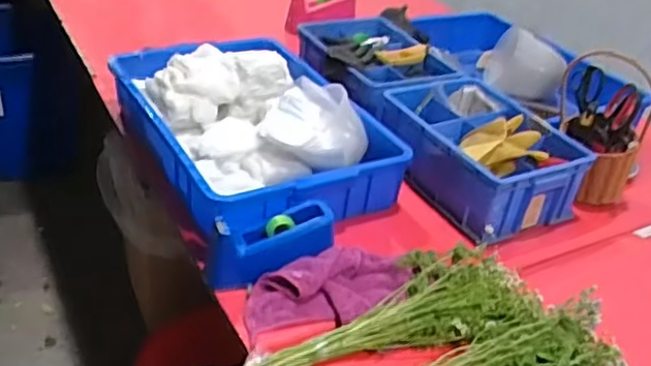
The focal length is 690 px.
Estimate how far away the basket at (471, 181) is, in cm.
135.2
